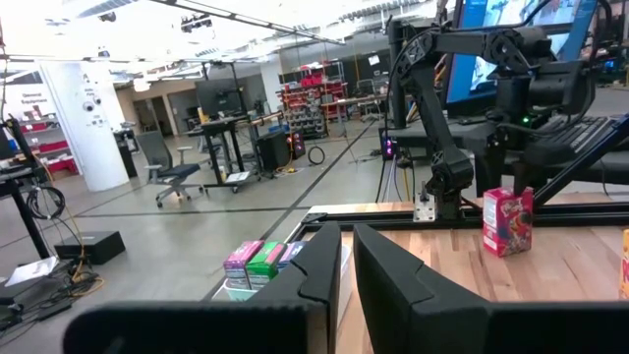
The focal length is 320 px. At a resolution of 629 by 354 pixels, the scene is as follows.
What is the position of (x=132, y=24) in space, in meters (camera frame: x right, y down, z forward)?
(-2.493, -2.091, 4.238)

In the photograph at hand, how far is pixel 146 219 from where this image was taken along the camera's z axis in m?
3.190

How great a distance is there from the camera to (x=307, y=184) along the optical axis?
316.8 cm

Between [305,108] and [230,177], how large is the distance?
161.1 cm

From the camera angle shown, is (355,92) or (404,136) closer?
(404,136)

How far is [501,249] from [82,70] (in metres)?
4.942

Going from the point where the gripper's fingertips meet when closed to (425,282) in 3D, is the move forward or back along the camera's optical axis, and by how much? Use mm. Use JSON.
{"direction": "back", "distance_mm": 44}

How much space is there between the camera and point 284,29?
4681mm

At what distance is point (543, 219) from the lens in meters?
0.606

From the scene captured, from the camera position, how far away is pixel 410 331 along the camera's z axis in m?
0.059

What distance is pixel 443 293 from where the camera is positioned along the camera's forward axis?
0.200 ft

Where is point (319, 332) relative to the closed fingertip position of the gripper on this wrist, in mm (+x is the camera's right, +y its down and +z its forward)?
(-10, 4, -63)

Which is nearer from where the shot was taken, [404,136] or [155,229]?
[404,136]

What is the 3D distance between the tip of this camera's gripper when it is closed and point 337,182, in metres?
2.938

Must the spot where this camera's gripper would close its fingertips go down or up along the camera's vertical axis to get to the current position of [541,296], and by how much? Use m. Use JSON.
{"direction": "down", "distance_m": 0.150}

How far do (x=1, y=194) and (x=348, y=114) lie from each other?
3.975 meters

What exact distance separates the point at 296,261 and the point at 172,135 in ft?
17.747

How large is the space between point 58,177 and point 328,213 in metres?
5.961

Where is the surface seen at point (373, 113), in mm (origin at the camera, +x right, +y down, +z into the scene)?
(865, -1005, 4859)

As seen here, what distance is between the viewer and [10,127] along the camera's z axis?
86.67 inches

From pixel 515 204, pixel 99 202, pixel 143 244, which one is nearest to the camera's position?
pixel 515 204

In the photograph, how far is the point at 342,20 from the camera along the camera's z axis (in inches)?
188.98

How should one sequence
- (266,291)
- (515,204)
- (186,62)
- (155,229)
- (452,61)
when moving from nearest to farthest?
(266,291), (515,204), (452,61), (155,229), (186,62)

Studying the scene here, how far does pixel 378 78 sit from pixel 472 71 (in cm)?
392.9

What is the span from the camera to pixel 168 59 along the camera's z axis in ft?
14.963

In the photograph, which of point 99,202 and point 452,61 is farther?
point 99,202

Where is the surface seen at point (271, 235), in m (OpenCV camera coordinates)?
(-0.337, 0.415, 2.359)
